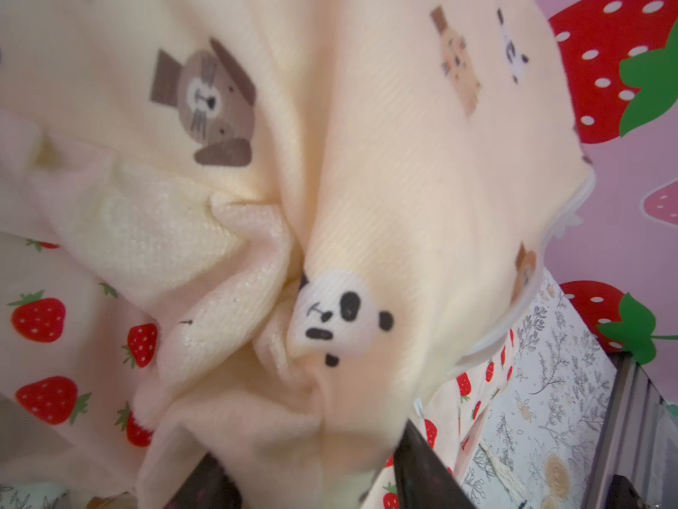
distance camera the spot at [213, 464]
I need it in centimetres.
7.0 centimetres.

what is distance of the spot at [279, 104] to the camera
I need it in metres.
0.067 metres.

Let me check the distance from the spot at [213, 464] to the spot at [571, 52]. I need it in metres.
0.543 metres.

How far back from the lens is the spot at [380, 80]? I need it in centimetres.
6.5 centimetres.

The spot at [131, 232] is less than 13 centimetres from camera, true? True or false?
True.

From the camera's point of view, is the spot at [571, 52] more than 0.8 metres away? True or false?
False.

